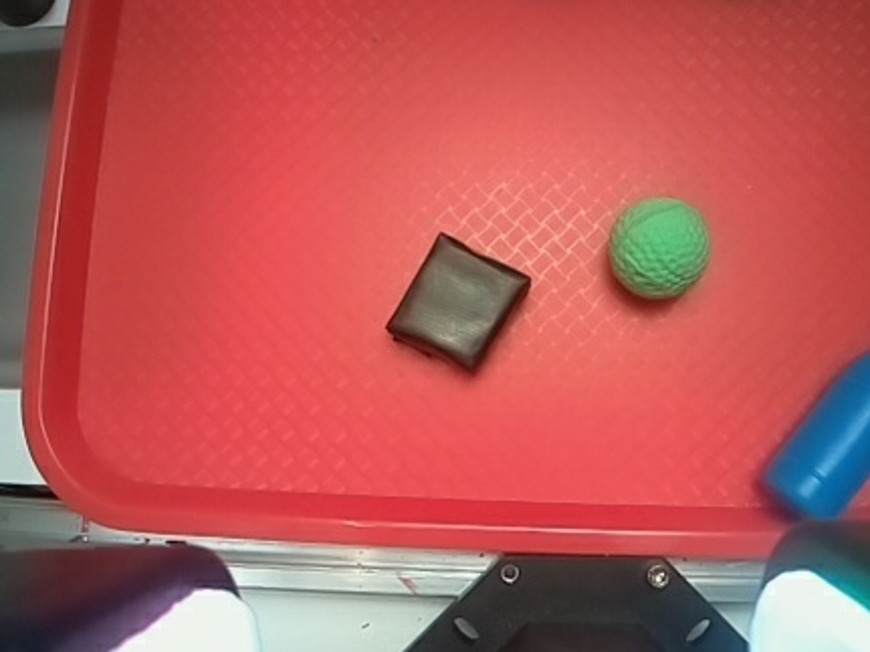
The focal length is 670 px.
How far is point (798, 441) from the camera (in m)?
0.274
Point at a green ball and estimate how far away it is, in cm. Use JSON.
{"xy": [657, 247], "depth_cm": 26.4}
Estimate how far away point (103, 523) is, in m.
0.285
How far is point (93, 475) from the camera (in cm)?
29.1
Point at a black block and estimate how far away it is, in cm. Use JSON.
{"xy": [457, 299], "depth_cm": 28.3}
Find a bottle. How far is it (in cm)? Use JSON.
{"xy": [862, 414], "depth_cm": 26.7}
